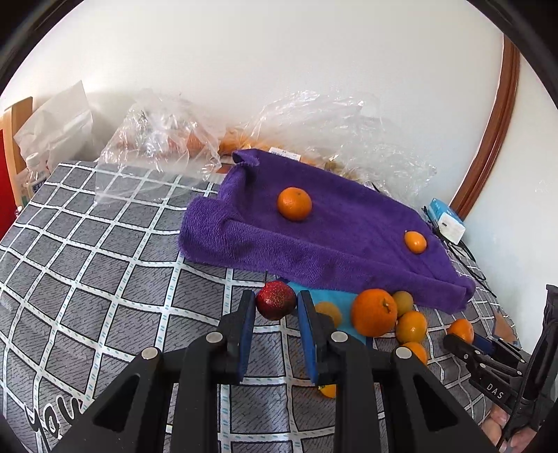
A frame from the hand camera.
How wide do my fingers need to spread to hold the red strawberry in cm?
roughly 2 centimeters

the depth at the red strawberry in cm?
Approximately 11 centimeters.

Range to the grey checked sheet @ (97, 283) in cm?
Somewhere near 12 centimeters.

